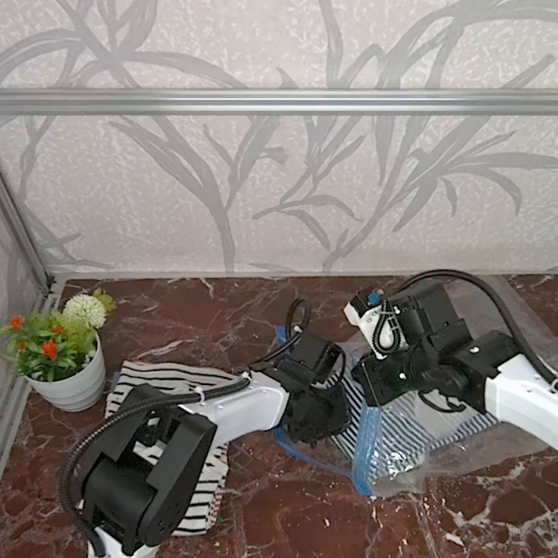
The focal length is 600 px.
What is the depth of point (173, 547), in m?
0.886
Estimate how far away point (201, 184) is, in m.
1.108
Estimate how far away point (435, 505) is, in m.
0.925
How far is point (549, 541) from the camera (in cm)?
89.0
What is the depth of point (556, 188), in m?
1.125
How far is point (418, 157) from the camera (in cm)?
107.0
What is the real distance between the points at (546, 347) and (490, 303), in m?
0.483
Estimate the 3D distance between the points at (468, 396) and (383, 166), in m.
0.579
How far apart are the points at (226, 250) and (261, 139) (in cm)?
26.7
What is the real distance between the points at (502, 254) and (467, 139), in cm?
29.3
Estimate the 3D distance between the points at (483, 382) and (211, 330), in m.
0.657
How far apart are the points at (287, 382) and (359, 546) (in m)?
0.304
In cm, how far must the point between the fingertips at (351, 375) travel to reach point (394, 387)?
11.6
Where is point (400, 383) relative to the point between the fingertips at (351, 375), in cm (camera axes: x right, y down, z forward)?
5.3, 0.1, -12.3
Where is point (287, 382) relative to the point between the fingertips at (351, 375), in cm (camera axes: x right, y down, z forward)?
-8.9, -0.1, -11.6
